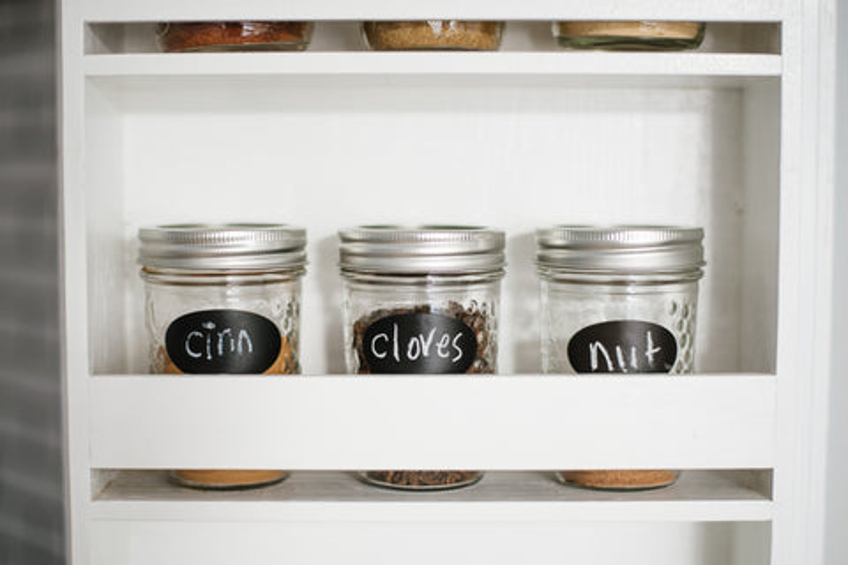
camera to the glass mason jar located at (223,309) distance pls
Close to 20.4 inches.
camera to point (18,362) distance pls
Close to 22.5 inches.
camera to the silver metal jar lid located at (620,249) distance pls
Close to 20.5 inches.
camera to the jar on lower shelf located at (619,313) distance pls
Close to 21.0 inches.
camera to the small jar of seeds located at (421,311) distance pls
Close to 20.8 inches.
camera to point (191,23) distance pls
Close to 20.5 inches.
